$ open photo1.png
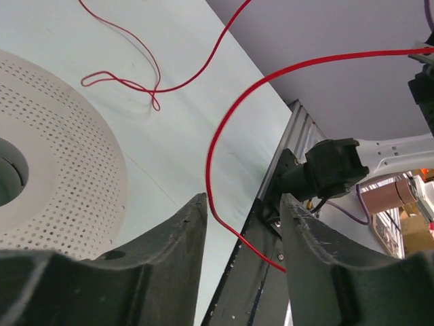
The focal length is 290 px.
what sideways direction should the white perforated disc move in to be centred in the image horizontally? right
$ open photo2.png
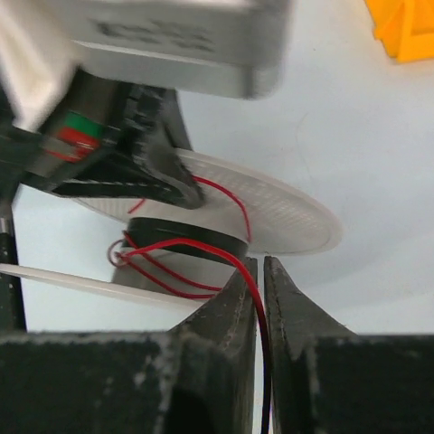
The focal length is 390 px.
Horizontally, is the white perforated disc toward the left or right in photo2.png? right
